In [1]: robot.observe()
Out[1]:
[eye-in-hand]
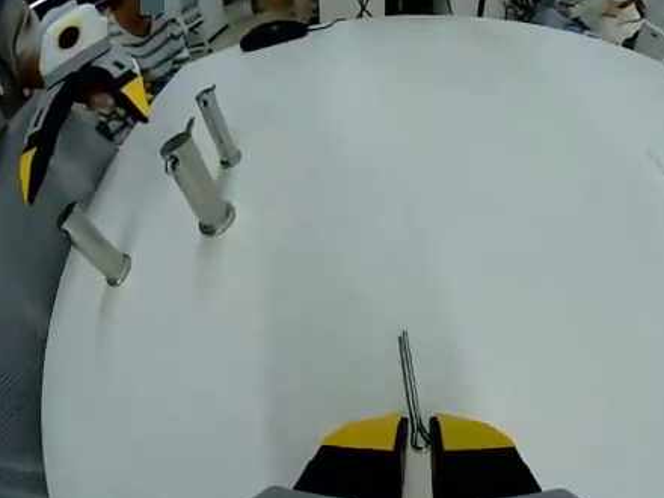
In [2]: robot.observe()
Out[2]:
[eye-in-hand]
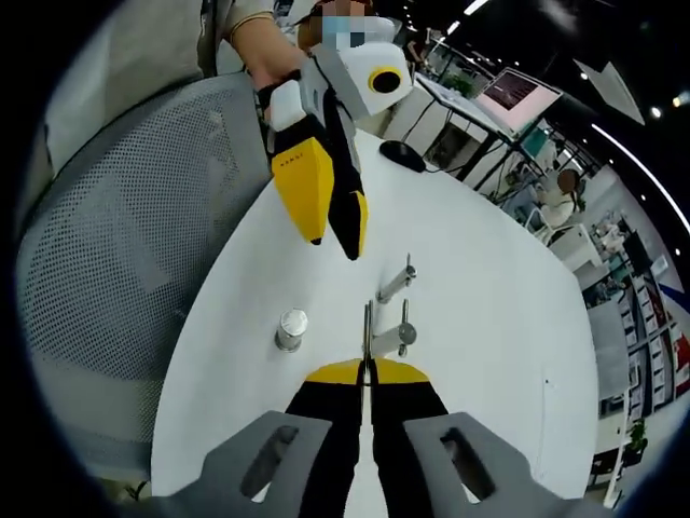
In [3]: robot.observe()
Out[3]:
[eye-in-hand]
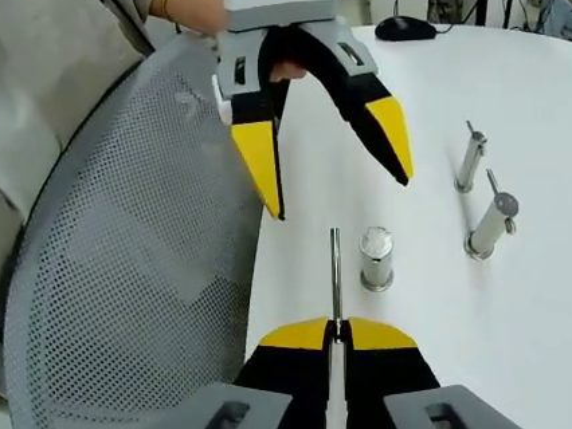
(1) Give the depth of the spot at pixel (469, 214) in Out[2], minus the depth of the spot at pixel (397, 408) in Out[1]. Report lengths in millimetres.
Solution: 338
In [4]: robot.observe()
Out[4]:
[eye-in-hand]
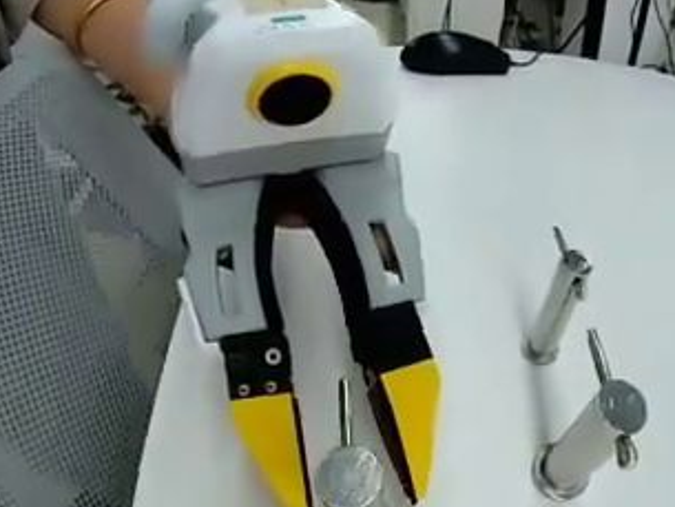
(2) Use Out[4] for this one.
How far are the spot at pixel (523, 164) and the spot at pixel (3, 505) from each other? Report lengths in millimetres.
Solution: 383
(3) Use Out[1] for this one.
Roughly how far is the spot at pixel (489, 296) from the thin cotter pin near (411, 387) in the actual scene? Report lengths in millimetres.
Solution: 58
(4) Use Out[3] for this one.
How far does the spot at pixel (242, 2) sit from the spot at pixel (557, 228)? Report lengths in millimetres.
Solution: 308
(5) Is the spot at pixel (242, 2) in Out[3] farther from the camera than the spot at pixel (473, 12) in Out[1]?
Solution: No
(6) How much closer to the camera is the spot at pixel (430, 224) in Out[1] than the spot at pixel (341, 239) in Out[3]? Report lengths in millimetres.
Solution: 64
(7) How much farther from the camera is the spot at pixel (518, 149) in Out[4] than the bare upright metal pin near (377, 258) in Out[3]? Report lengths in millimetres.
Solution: 184
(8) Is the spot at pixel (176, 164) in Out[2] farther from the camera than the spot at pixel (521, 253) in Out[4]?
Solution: No
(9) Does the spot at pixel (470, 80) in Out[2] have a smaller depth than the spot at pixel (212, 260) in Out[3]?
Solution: No
